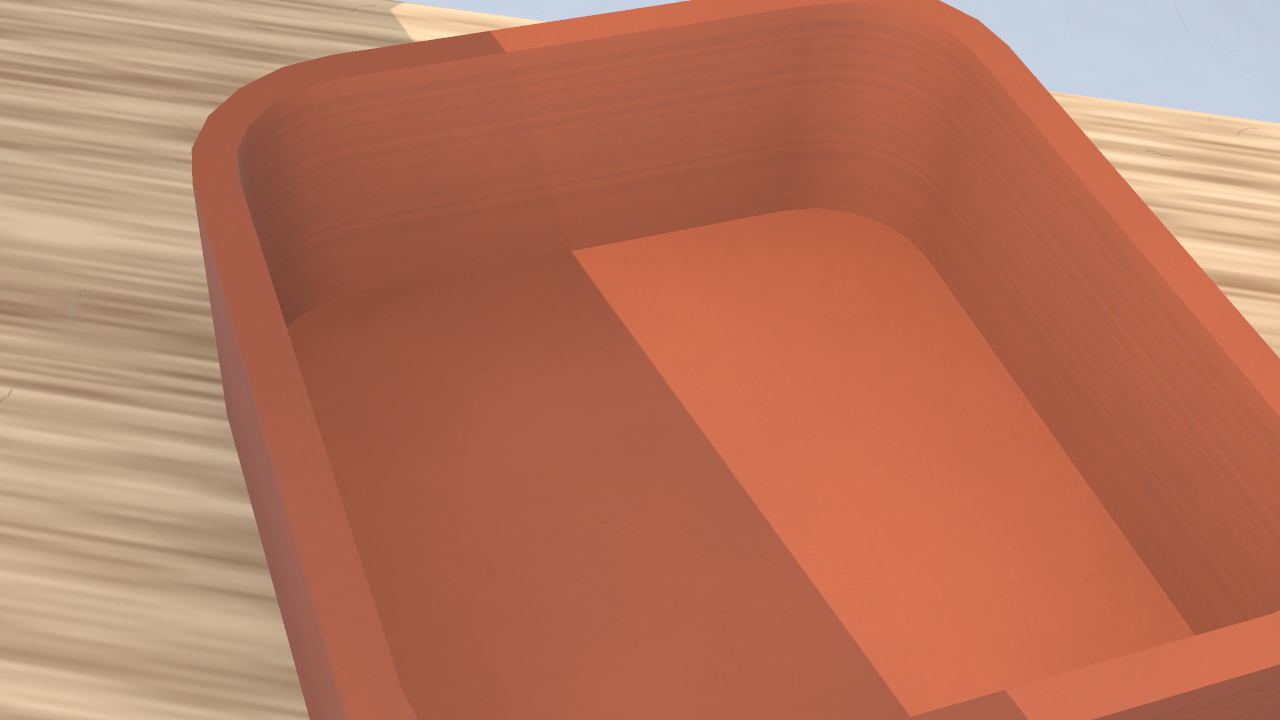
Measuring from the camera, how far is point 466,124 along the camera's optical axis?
0.900 ft

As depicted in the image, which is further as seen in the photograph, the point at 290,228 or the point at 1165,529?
the point at 290,228

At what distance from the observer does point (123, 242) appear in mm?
300

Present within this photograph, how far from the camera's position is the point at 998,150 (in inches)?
10.78

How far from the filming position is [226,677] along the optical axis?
238 millimetres

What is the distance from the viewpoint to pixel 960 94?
11.07 inches

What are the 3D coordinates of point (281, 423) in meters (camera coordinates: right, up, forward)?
(-0.042, -0.008, 0.210)

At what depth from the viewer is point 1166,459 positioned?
24.7 centimetres

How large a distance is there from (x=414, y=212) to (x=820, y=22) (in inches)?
2.82

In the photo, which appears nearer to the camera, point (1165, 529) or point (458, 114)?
point (1165, 529)

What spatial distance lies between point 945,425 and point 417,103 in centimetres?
9.5

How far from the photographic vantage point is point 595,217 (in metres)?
0.297

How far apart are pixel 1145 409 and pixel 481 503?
0.095 m

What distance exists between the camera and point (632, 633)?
0.799 feet

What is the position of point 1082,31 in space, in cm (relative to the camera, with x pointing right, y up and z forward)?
(40.1, 29.7, 161.0)

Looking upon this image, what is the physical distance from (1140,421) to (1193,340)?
2.0 centimetres

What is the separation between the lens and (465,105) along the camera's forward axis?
0.272 m

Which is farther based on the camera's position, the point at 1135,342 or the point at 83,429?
the point at 83,429

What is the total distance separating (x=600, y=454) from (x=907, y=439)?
0.156 ft

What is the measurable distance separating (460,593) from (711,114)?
0.302ft

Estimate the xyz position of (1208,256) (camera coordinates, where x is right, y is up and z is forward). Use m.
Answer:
(0.100, 0.018, 0.314)
